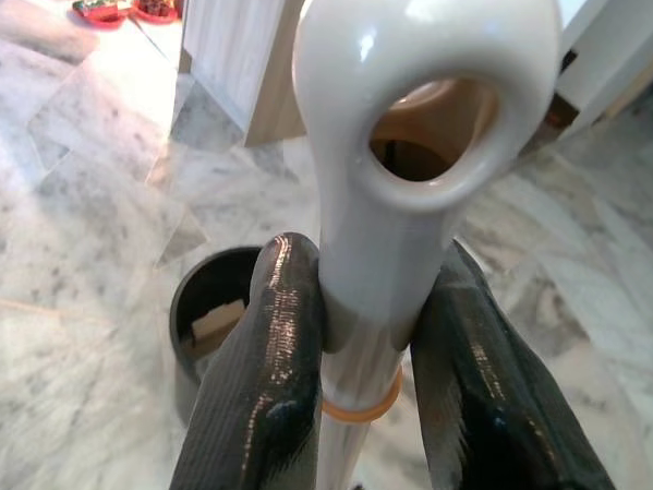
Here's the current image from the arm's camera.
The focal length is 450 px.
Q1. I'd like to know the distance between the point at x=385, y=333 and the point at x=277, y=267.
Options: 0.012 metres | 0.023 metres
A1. 0.023 metres

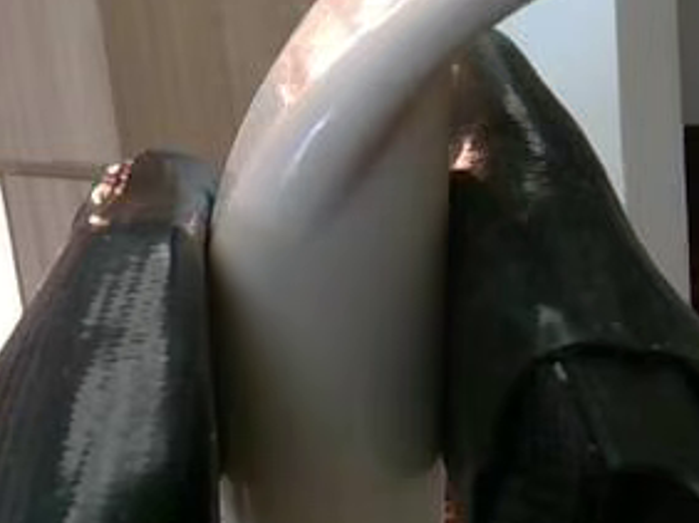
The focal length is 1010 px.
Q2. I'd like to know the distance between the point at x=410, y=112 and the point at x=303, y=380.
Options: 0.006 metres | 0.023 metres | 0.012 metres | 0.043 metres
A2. 0.023 metres

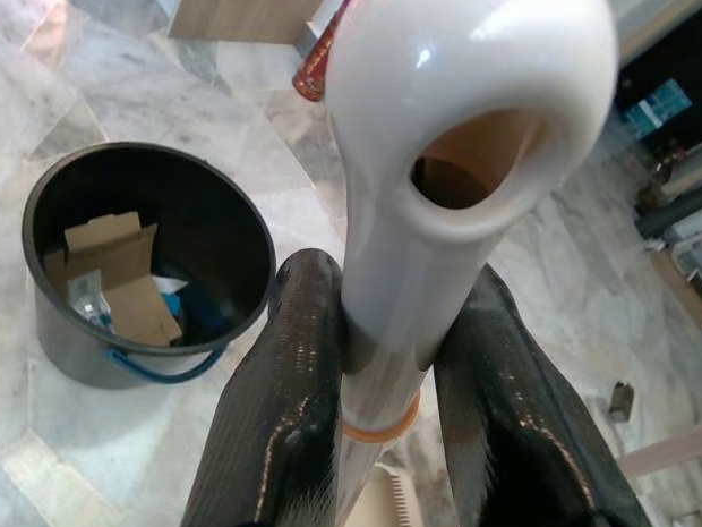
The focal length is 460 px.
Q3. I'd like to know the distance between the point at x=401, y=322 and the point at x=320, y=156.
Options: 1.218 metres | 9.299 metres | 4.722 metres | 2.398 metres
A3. 1.218 metres

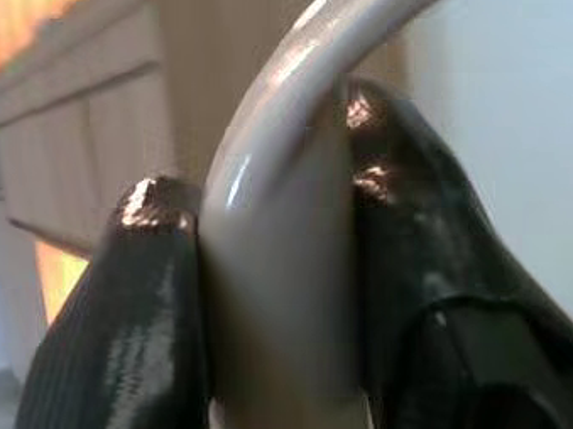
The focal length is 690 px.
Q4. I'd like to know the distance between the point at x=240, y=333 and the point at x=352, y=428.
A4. 0.019 metres.

